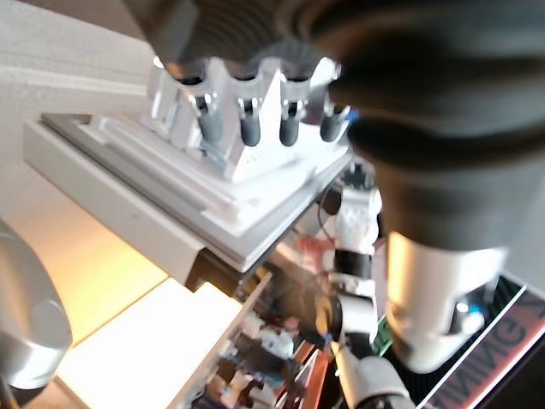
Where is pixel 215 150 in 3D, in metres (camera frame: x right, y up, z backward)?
(-0.058, 0.055, -0.278)

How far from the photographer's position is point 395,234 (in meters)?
0.080

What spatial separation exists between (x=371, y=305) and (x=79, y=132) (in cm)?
40.6

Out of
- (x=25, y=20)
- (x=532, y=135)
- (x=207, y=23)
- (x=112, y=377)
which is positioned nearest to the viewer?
(x=532, y=135)

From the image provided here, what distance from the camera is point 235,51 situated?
81mm

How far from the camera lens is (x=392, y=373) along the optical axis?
0.347 metres

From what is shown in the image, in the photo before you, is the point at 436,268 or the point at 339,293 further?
the point at 339,293

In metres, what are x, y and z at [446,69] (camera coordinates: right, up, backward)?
(0.031, 0.024, -0.048)

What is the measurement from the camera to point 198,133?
0.905ft

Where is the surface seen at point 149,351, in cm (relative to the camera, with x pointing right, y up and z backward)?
(-49.0, -58.9, -104.7)

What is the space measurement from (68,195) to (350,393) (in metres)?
0.406

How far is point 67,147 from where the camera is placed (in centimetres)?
26.2

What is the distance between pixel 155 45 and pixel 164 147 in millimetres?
214

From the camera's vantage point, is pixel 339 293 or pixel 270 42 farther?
pixel 339 293

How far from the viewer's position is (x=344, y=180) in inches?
16.57

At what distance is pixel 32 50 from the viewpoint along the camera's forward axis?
644 mm

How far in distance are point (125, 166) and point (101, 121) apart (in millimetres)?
76

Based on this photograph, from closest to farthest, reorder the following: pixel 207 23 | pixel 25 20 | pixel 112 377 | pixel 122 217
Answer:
pixel 207 23
pixel 122 217
pixel 25 20
pixel 112 377

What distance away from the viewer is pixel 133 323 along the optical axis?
1.143 m

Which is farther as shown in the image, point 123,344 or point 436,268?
point 123,344

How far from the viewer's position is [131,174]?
0.825 feet

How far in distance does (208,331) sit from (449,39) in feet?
4.463
